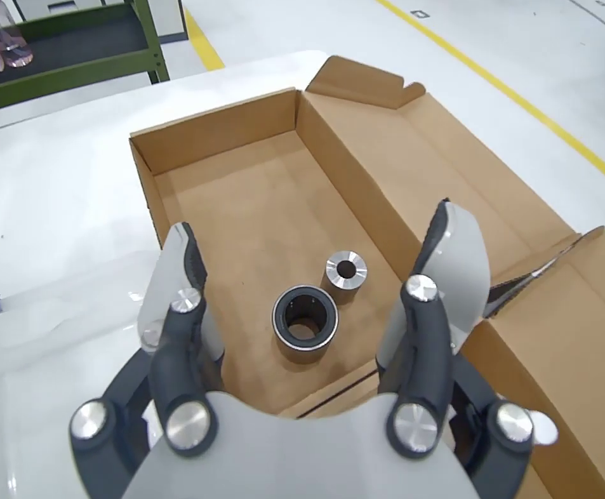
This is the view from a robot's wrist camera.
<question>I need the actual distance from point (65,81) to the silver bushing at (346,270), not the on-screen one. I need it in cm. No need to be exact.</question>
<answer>88</answer>
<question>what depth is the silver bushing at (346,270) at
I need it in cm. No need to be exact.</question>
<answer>29</answer>
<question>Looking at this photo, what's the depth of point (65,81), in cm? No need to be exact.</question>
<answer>71</answer>
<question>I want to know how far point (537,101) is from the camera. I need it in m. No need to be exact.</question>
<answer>1.56</answer>
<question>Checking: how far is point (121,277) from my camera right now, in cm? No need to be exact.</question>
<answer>24</answer>
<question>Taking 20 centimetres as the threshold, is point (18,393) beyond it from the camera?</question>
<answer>yes</answer>
